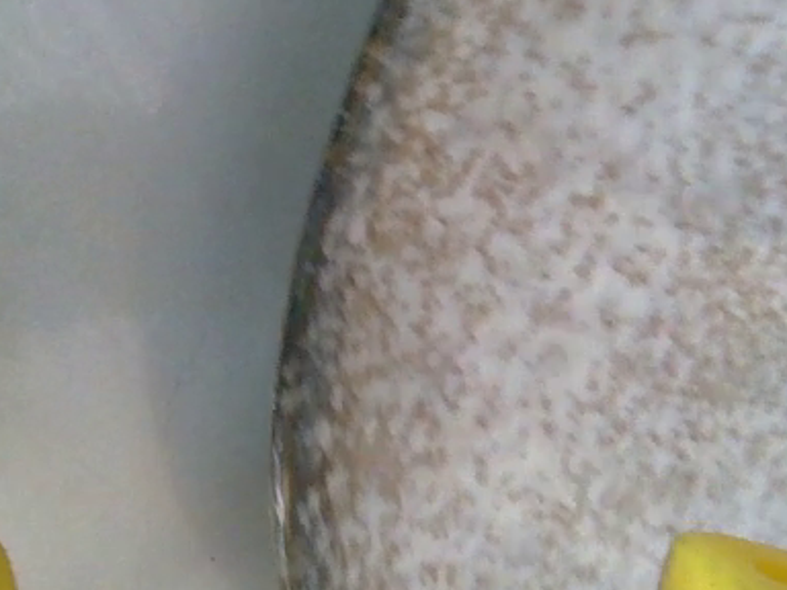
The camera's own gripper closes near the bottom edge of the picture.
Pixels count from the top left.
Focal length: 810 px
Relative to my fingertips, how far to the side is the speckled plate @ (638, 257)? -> It comes to 57 millimeters to the right.
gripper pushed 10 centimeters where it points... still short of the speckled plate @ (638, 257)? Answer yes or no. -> no
